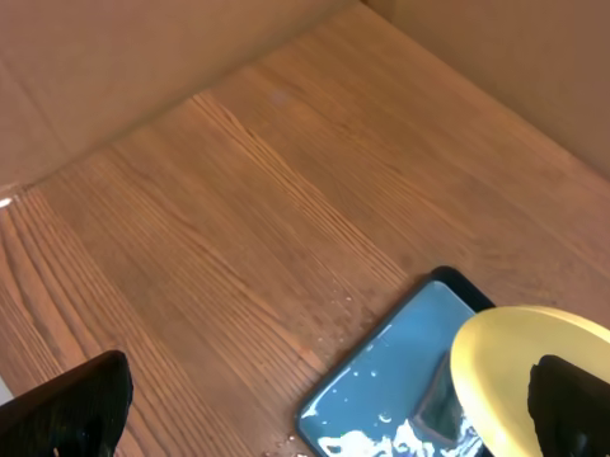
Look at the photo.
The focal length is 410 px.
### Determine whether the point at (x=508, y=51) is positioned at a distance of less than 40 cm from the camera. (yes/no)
No.

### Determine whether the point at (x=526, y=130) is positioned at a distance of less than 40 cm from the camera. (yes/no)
No.

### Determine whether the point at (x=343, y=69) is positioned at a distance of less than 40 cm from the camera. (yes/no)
No.

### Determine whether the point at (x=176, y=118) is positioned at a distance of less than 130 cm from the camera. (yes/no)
Yes.

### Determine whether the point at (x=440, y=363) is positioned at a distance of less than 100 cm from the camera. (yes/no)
Yes.

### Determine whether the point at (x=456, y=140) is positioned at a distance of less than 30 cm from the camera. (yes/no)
No.

